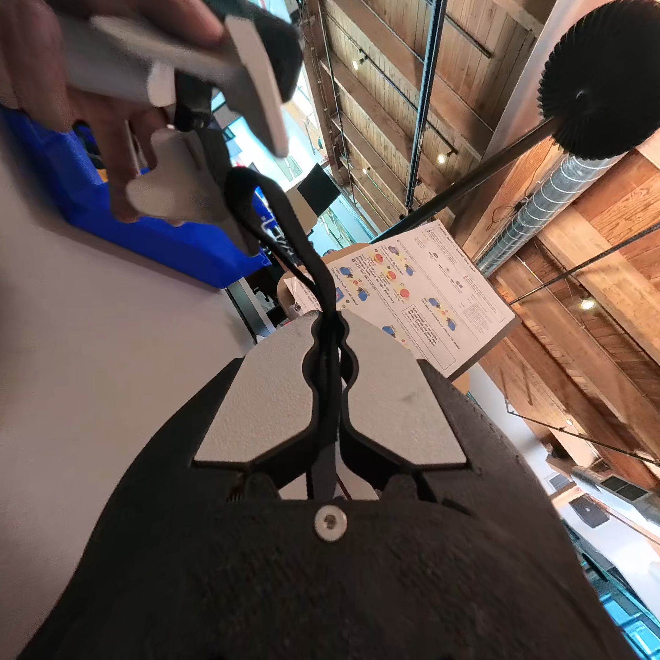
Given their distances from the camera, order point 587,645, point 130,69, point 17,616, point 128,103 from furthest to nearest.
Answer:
point 128,103 > point 130,69 > point 17,616 > point 587,645

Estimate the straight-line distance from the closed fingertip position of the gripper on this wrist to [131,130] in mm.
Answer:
162

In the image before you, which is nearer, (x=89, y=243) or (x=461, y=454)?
(x=461, y=454)

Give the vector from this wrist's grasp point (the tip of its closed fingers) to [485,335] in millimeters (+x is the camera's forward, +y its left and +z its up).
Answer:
(402, -308, -19)

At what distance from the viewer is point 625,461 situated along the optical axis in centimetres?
445.2

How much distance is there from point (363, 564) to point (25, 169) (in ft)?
1.260

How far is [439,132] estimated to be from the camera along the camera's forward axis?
394.9cm

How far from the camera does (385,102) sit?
469.0cm

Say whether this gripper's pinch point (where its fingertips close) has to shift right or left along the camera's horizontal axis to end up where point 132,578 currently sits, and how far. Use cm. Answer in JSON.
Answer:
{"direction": "left", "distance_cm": 3.1}

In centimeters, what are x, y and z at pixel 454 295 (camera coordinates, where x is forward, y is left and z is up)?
(56.6, -25.4, 7.1)

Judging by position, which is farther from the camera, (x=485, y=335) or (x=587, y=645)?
(x=485, y=335)

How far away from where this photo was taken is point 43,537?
11.9 cm

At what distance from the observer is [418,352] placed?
0.482 m

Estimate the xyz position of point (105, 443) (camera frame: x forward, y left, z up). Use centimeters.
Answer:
(16.5, 13.4, -6.8)

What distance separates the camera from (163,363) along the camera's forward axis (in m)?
0.252

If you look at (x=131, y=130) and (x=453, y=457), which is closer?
(x=453, y=457)

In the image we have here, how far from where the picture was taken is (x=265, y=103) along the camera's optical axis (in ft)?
0.349

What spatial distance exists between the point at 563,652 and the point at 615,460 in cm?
677.5

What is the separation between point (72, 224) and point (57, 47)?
185 mm

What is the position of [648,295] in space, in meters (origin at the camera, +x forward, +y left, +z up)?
(2.665, -3.062, 0.329)

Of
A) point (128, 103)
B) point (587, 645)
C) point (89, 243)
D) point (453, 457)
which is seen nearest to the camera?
point (587, 645)

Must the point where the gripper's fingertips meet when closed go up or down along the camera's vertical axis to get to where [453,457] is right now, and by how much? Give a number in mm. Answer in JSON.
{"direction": "down", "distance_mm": 38}

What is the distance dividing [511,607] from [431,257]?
61.5 cm

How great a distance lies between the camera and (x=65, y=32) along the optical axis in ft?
0.386

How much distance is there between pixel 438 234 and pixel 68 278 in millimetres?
643

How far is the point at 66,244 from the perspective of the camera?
23.5 cm
